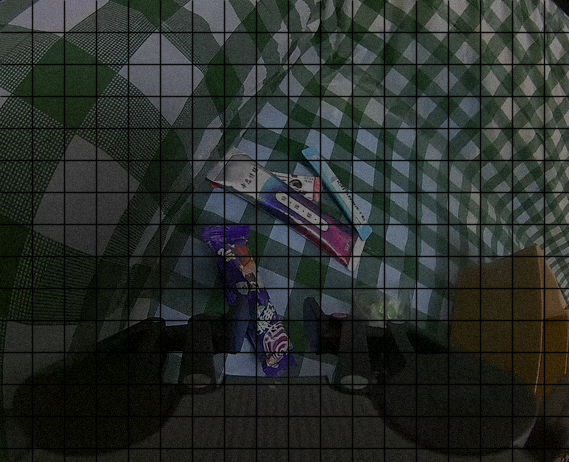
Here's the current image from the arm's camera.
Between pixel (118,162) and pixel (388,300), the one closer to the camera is pixel (118,162).
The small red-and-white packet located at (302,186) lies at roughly 10.0 inches from the camera.
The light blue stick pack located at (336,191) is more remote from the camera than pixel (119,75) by 7.7 inches.
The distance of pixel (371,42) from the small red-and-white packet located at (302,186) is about 9.8 inches.
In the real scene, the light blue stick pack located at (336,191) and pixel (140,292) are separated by 7.9 inches, point to point.
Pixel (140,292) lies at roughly 5.9 inches from the camera.
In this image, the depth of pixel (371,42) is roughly 11.5 inches.
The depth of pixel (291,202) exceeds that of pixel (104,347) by 6.7 inches.
